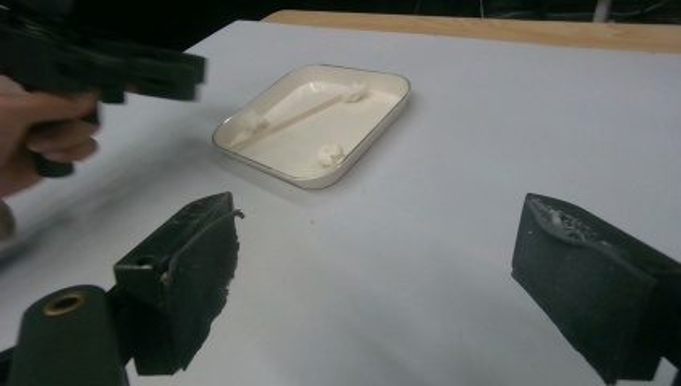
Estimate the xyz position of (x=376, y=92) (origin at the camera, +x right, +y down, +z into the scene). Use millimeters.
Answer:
(37, -101, 345)

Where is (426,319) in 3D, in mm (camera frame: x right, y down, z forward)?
(46, 66, 185)

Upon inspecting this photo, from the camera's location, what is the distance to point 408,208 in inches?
9.41

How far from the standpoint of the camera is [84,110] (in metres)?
0.247

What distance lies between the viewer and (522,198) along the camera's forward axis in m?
0.223

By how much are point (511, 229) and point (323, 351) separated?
131mm

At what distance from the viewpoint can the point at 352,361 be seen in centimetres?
17.9

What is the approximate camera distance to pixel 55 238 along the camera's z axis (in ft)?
1.003

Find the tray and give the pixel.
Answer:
[273, 168]

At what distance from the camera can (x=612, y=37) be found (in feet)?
1.121

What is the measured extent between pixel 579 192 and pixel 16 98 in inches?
14.22

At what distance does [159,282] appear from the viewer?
62 millimetres

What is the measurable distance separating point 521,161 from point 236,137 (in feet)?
0.826

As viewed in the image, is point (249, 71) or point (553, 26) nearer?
point (553, 26)

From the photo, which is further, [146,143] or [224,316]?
[146,143]

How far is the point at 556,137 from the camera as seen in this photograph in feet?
0.828

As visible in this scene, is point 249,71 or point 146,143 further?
point 249,71

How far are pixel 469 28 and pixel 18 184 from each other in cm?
48.7
